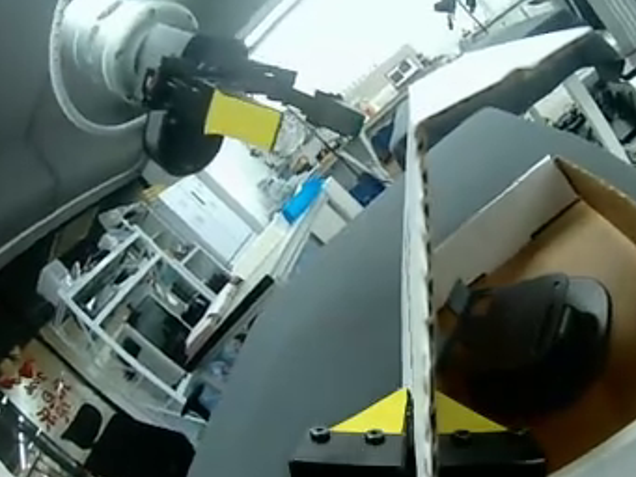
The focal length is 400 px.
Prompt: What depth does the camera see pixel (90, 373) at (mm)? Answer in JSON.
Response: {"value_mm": 2753}

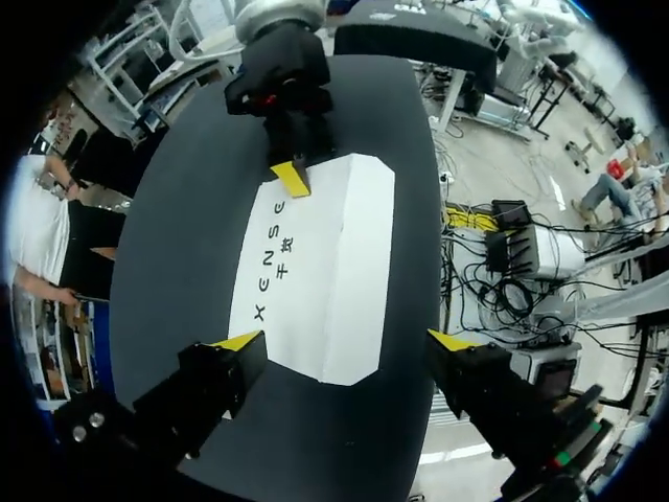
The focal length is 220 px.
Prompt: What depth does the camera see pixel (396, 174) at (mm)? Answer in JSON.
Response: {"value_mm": 292}

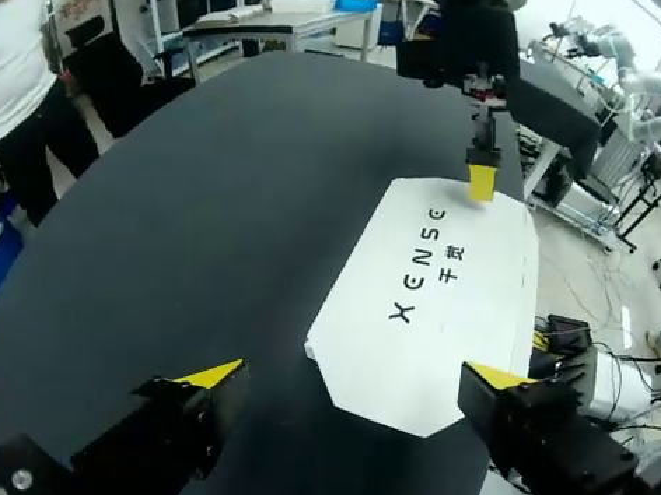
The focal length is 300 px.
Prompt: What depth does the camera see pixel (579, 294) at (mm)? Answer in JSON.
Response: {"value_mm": 1108}

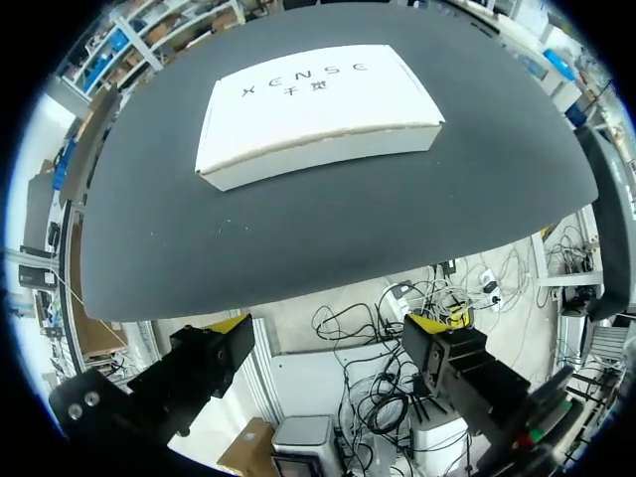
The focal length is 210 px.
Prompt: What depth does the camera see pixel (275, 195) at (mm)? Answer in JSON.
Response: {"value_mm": 171}

